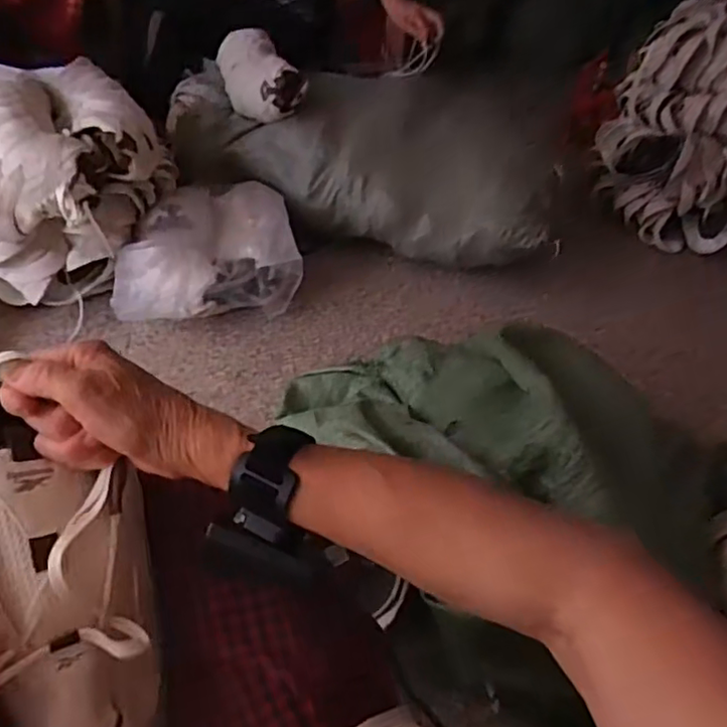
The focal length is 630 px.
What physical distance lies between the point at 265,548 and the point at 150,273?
0.908m

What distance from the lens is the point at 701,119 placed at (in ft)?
4.532

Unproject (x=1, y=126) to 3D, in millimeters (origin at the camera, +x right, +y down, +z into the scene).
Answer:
(-621, -407, 1076)

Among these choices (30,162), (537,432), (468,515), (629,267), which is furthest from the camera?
(629,267)

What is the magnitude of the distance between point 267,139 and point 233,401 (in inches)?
24.97

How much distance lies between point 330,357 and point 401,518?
2.834 ft

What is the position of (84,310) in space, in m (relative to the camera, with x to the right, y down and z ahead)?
(-0.545, -0.103, 1.225)

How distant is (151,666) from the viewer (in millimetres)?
400

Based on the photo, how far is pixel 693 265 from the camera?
1.447 meters

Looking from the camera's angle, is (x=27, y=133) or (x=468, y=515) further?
(x=27, y=133)

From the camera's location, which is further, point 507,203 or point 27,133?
point 507,203

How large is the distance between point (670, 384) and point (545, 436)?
614mm

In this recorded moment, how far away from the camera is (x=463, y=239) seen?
1326 mm

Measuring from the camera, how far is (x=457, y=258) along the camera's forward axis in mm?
1352

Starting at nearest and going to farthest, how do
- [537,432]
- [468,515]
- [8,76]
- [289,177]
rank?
1. [468,515]
2. [537,432]
3. [8,76]
4. [289,177]

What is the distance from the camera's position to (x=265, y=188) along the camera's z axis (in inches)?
53.39

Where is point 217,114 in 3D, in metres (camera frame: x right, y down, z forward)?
(-0.337, -0.577, 1.453)

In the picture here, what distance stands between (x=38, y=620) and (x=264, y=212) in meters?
1.035

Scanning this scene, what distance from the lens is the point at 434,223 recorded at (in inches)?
54.97

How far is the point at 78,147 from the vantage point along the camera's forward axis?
107.7 cm

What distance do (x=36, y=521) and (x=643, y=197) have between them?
4.956ft

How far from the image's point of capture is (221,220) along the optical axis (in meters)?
1.272

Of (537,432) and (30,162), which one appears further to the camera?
(30,162)
